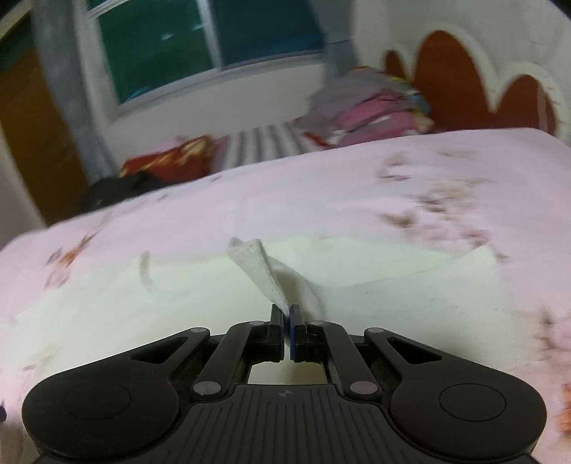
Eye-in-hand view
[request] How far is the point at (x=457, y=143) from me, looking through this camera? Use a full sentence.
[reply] Looking through the camera, the point at (x=457, y=143) is about 17.6 inches away.
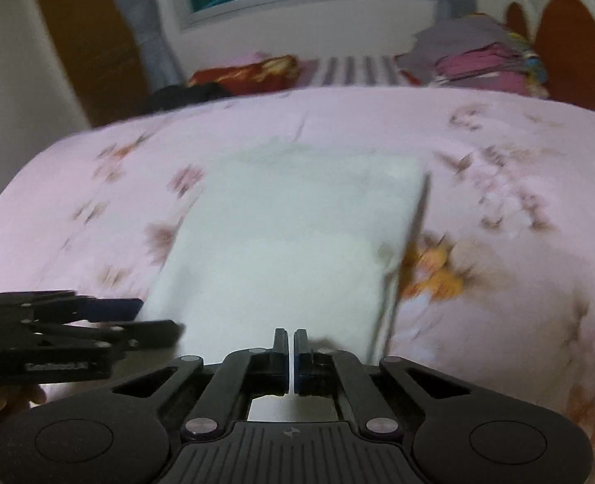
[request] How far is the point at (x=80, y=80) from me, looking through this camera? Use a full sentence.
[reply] Looking through the camera, the point at (x=80, y=80) is about 68.7 inches away.
